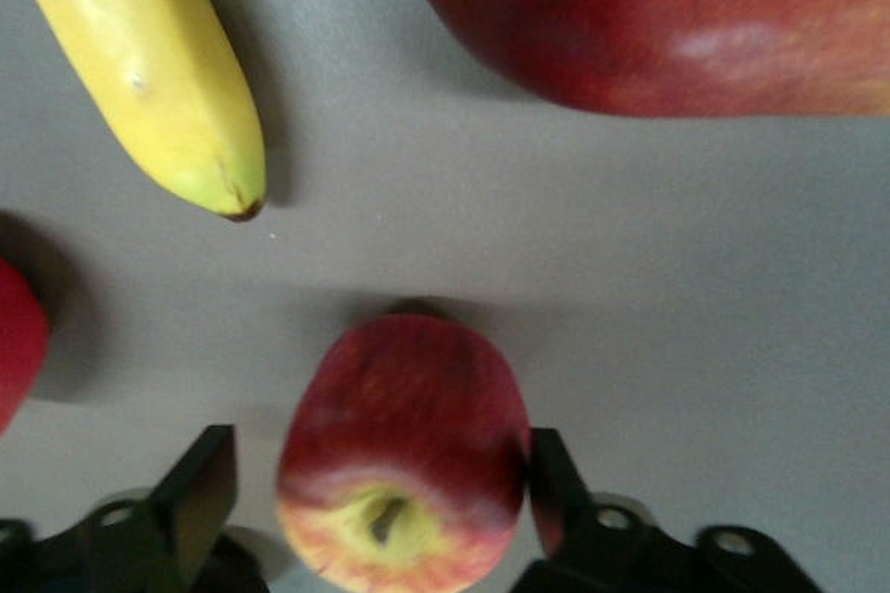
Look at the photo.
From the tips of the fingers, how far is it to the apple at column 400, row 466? 3.5 centimetres
